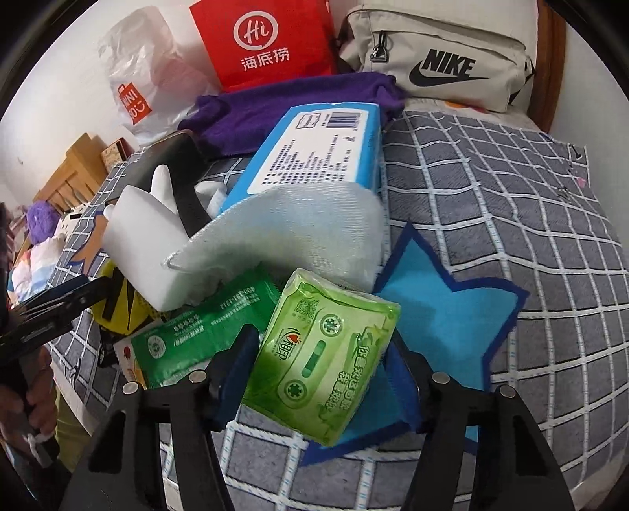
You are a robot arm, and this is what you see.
| nearer the camera, the surface at (461, 158) or the surface at (185, 139) | The surface at (461, 158) |
| the surface at (179, 103) depth estimate | 33.7 cm |
| the surface at (515, 266) camera depth | 12.7 cm |
| the surface at (482, 405) camera distance | 5.8 cm |
| nearer to lens (the surface at (488, 364) / the surface at (422, 375)) | The surface at (422, 375) |
